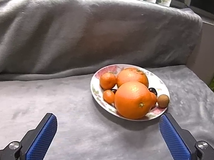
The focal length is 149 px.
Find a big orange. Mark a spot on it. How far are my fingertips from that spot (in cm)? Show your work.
Where the fingertips would meet: pixel (108, 112), depth ≈ 13.1 cm
Big orange: pixel (133, 100), depth ≈ 22.2 cm
Ahead = object depth − fingertip depth = 22.2 − 13.1 = 9.1 cm
Right of the fingertips ≈ 3.8 cm
Down from the fingertips ≈ 0.4 cm
Total distance = √(ahead² + right² + down²) = √(9.1² + 3.8² + 0.4²) = 9.9 cm
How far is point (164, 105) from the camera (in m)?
0.274
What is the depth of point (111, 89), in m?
0.322
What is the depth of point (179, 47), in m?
0.454
